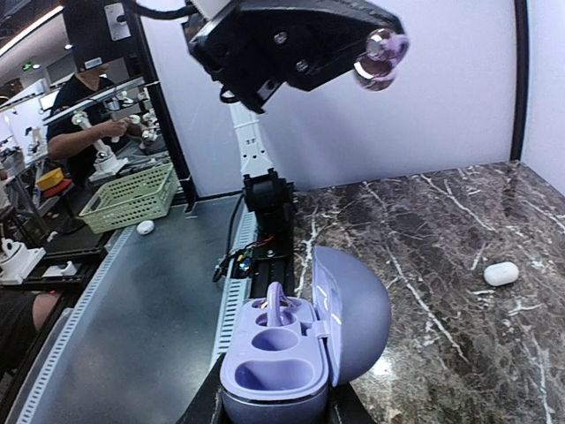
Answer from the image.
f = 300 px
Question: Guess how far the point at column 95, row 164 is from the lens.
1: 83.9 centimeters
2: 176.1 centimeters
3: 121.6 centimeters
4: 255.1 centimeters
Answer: 3

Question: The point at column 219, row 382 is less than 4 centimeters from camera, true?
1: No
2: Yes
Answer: 1

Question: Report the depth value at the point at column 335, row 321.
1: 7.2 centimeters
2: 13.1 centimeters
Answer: 1

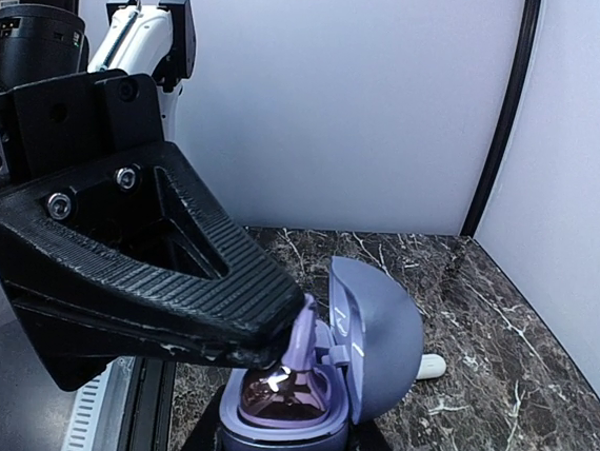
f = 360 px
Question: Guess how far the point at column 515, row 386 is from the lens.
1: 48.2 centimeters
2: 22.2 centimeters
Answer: 1

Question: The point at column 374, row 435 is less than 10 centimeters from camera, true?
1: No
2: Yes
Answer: 2

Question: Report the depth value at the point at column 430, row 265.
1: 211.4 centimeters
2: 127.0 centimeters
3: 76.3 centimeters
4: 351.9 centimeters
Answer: 3

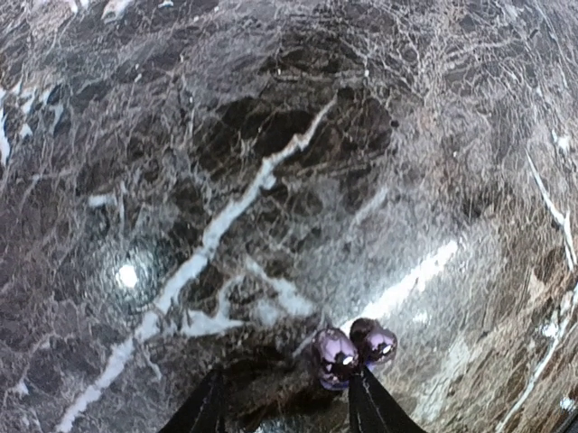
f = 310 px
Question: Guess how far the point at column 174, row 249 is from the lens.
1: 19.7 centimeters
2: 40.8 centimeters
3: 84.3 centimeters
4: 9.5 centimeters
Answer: 4

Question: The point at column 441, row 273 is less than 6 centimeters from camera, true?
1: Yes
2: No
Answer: 2

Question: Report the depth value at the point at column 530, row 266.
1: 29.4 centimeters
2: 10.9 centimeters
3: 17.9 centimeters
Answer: 2

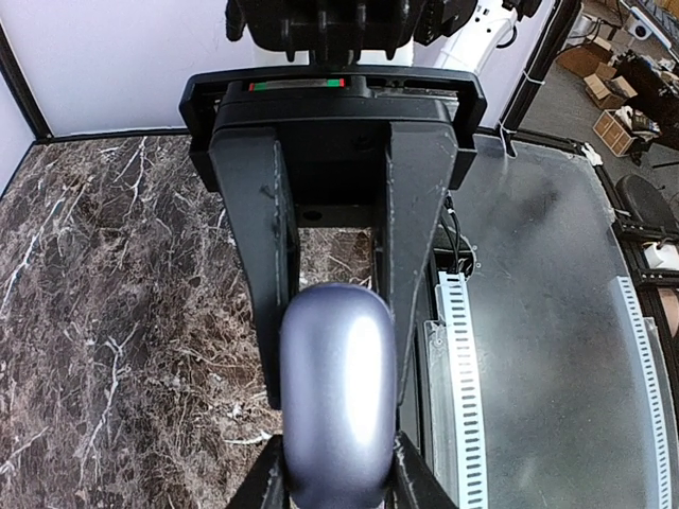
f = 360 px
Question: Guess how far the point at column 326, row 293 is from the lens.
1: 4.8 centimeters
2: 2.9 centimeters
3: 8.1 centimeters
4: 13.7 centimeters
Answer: 3

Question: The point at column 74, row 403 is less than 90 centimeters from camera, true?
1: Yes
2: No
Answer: 1

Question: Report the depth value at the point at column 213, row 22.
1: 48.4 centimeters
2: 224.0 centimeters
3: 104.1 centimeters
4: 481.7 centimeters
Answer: 1

